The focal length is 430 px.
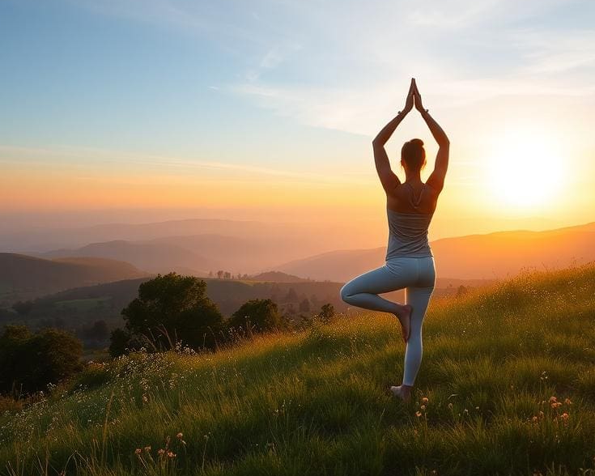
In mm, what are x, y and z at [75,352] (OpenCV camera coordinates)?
(-18986, 9929, 37973)

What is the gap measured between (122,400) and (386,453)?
5212 mm

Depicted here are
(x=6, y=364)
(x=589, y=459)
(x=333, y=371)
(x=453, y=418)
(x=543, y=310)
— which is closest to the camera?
(x=589, y=459)

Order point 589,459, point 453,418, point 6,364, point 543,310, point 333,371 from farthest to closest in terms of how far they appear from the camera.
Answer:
point 6,364 > point 543,310 > point 333,371 > point 453,418 > point 589,459

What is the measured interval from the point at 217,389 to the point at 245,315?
29.5m

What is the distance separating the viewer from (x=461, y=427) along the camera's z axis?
12.5ft

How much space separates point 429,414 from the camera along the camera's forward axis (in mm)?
4446

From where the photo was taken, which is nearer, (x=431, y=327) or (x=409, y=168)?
(x=409, y=168)

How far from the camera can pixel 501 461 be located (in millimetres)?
3270

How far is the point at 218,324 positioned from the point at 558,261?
1047 inches

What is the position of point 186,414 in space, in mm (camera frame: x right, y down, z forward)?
(-1263, 2026, 4944)

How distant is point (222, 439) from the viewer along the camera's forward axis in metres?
4.23

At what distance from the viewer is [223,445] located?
4.12 metres

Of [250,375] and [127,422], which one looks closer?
[127,422]

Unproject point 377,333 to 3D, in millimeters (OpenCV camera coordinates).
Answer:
(1668, 1975, 8757)

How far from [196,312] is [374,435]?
3350 cm

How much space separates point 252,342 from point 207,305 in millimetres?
24997

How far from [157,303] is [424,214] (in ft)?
112

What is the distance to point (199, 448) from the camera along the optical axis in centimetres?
414

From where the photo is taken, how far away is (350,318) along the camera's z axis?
12811mm

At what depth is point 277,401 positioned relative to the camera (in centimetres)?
495

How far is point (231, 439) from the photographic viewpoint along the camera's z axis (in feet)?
14.0

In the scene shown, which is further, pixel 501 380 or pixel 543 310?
pixel 543 310
